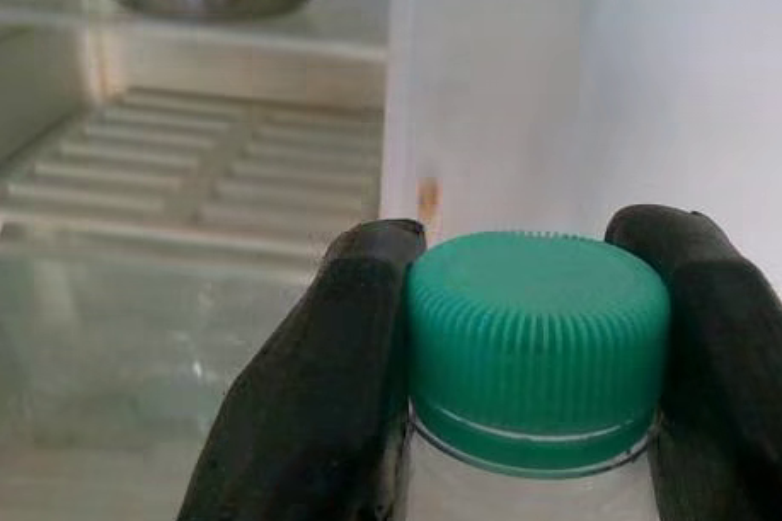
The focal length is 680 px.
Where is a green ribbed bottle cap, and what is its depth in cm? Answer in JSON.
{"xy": [535, 331], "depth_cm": 6.7}
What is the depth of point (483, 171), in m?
0.24
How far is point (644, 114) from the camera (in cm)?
23.2
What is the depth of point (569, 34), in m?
0.23
